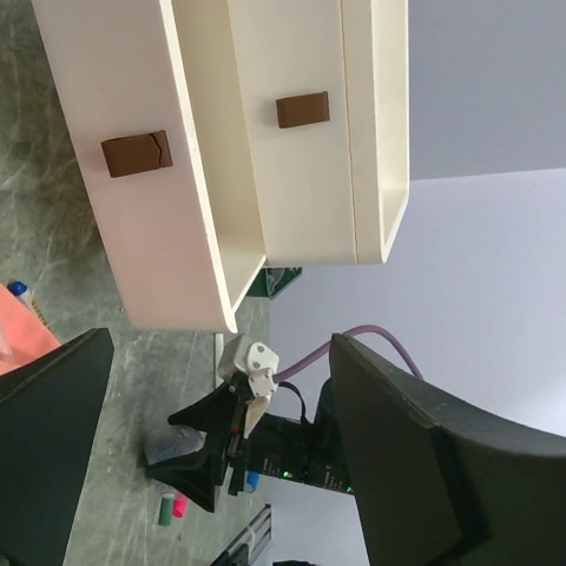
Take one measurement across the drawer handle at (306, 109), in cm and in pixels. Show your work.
Actual size ≈ 3.6 cm
Edges: (278, 114), (328, 106)
Size in pixels = √((328 - 278)² + (114 - 106)²) = 51 px
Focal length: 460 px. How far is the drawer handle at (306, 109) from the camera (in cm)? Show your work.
Depth = focal length × actual size / size in pixels = 460 × 3.6 / 51 = 32.5 cm
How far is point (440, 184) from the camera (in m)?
0.996
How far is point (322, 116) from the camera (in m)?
0.330
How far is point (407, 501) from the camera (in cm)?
8.3
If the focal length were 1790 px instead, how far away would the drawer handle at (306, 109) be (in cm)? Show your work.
Depth = focal length × actual size / size in pixels = 1790 × 3.6 / 51 = 126.4 cm
